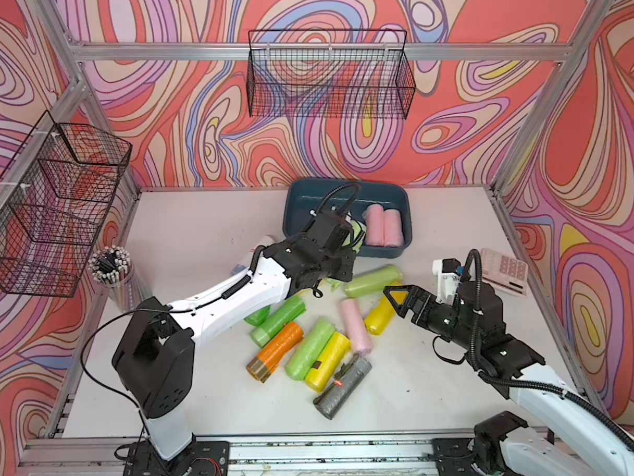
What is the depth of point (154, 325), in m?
0.496
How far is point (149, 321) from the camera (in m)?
0.479
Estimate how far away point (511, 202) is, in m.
1.210
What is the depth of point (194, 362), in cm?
47.0
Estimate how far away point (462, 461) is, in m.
0.741
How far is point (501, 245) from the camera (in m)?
1.098
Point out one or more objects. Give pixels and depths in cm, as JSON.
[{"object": "pink roll", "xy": [393, 233], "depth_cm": 106.6}, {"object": "orange trash bag roll", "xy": [290, 336], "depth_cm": 87.7}, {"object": "green roll beside yellow", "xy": [317, 339], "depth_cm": 86.8}, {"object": "clear cup of pencils", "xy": [112, 265], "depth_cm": 87.1}, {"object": "grey trash bag roll", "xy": [335, 398], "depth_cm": 79.7}, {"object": "yellow roll", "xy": [319, 378], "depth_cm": 82.2}]
